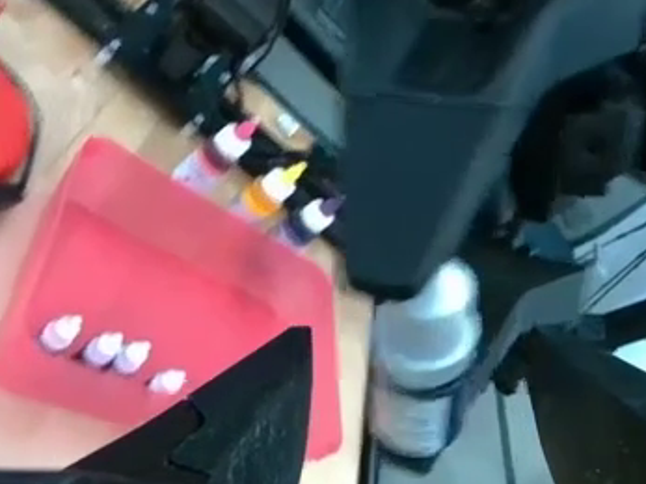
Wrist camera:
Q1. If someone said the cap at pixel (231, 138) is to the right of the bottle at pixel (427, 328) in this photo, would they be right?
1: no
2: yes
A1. 1

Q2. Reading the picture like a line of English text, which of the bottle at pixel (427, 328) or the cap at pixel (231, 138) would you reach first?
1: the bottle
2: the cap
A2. 2

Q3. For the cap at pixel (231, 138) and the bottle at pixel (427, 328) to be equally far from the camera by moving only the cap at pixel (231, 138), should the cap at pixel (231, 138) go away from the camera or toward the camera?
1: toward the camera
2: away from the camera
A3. 1

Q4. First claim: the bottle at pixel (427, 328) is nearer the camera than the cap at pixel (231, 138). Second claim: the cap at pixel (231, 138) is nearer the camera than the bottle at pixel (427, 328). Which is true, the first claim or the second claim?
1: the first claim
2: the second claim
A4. 1

